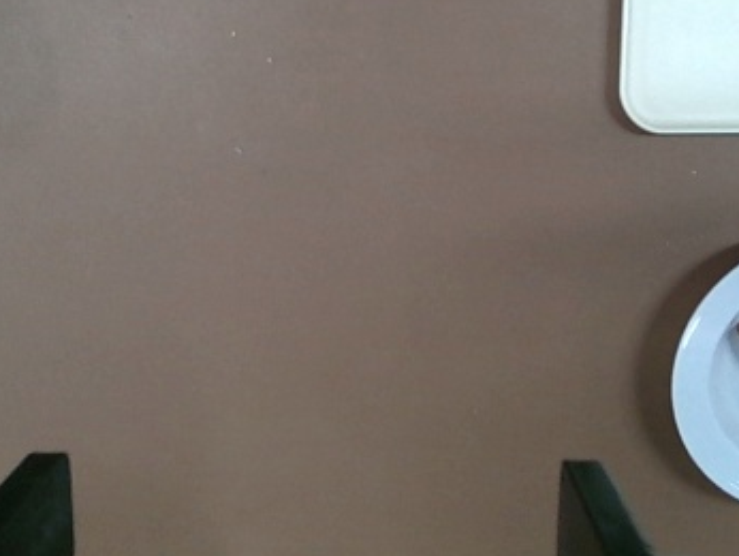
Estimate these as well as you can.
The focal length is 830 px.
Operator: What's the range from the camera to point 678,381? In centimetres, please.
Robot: 62.9
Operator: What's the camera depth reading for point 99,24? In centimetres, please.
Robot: 58.4
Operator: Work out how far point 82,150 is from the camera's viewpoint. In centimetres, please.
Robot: 60.7
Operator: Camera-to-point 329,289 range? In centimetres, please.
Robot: 63.7
